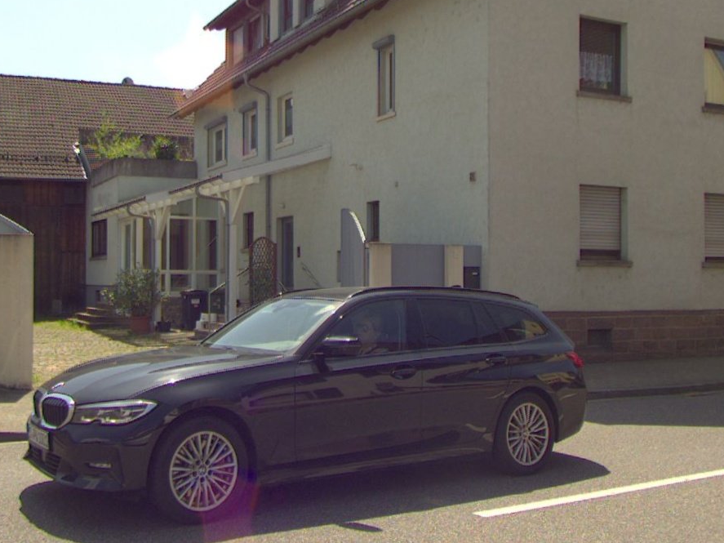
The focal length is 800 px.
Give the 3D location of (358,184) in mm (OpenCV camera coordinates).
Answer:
(-125, -1771, 17233)

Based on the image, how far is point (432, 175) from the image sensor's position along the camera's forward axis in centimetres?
1508

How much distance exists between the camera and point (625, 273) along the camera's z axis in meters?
15.7

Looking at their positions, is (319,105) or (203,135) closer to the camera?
(319,105)

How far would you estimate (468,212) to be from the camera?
562 inches

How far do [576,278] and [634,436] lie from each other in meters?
7.19

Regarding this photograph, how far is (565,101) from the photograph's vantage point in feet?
48.9

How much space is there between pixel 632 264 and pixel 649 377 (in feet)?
11.0

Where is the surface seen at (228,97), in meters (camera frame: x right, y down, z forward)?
(-3.93, -4.89, 23.21)

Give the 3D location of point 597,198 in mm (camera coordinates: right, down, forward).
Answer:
(4258, -1283, 15599)

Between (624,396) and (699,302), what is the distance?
20.2 feet

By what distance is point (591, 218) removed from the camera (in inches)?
612

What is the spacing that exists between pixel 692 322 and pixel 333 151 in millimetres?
7943

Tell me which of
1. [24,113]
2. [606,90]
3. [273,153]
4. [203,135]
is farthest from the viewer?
[24,113]

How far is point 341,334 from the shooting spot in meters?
7.45

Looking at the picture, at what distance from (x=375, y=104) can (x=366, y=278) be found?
5.16 m

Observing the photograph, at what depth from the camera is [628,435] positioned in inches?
324

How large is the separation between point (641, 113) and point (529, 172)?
2.97 meters

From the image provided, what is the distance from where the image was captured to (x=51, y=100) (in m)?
31.8

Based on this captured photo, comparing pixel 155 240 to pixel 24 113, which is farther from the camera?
pixel 24 113

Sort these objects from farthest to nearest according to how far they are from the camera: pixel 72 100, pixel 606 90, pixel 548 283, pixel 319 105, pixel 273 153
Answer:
pixel 72 100, pixel 273 153, pixel 319 105, pixel 606 90, pixel 548 283

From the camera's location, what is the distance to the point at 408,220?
15.7 m
